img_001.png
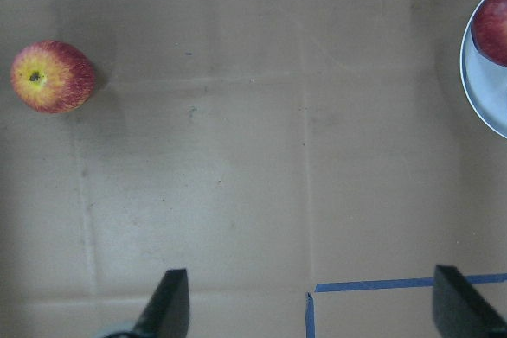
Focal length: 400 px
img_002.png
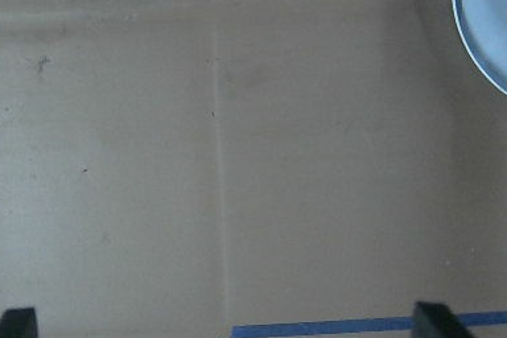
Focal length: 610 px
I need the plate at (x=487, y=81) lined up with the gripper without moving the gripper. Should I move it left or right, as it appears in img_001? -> Left
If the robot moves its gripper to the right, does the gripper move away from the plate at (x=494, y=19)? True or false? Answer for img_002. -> False
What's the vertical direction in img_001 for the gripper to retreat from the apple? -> Down
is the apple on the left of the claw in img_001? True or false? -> True
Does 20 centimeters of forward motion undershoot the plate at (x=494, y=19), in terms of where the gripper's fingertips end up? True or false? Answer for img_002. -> True
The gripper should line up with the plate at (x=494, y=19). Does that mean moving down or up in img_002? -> Up
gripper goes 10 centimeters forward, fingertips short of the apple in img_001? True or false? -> True
